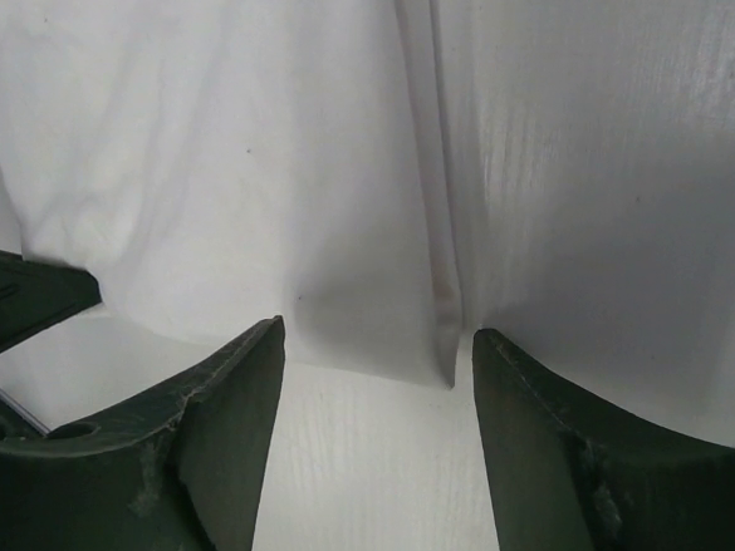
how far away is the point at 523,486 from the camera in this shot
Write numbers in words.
Three inches.
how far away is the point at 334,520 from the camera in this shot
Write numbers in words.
Nine inches.
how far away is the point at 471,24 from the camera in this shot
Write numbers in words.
Five inches.
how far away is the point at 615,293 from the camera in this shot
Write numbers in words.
Five inches.
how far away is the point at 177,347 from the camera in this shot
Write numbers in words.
Ten inches.
